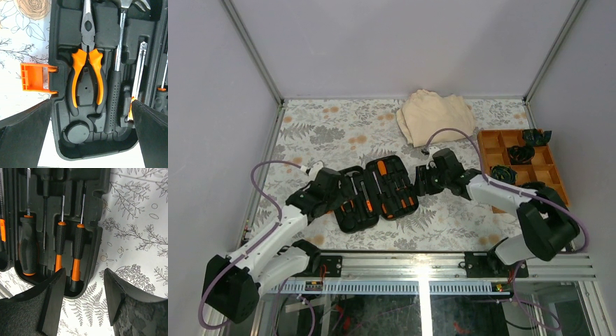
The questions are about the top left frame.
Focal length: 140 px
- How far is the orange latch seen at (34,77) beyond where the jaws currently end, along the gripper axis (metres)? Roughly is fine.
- Roughly 0.04 m
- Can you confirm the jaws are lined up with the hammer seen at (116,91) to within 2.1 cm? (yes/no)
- No
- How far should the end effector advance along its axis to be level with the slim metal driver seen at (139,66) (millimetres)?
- Roughly 67 mm
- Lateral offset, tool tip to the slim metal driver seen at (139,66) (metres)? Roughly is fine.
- 0.07 m right
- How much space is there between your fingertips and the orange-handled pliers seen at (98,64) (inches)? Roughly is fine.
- Roughly 2 in
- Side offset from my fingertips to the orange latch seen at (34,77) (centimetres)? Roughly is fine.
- 8 cm left
